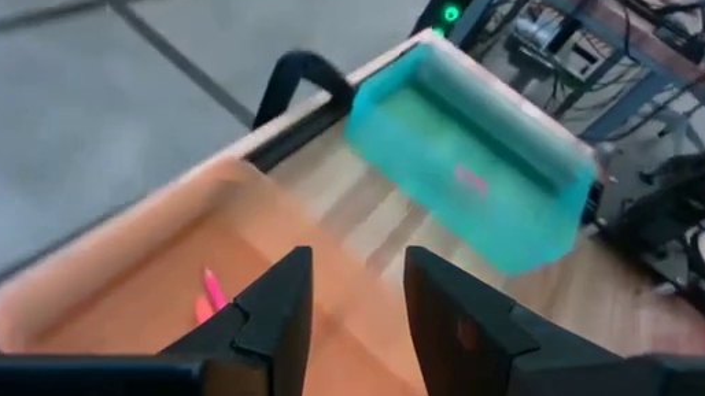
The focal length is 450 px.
<question>Looking at this photo, what's the depth of pixel (172, 151)? [metres] Reply in plain English.</question>
<answer>Pixel (172, 151) lies at roughly 1.46 metres from the camera.</answer>
<question>Check the photo: how much farther is pixel (174, 77) than pixel (465, 285)? [metres] Reply in plain English.</question>
<answer>Compared with pixel (465, 285), pixel (174, 77) is farther from the lens by 1.60 metres.</answer>
<question>Which one is more distant from the lens: pixel (92, 322) or pixel (81, 45)? Reply in plain English.</question>
<answer>In terms of distance to the camera, between pixel (92, 322) and pixel (81, 45) the larger belongs to pixel (81, 45).</answer>
<question>Camera-to-pixel (258, 96) range? [metres] Reply in plain English.</question>
<answer>In this image, the depth of pixel (258, 96) is roughly 1.80 metres.</answer>
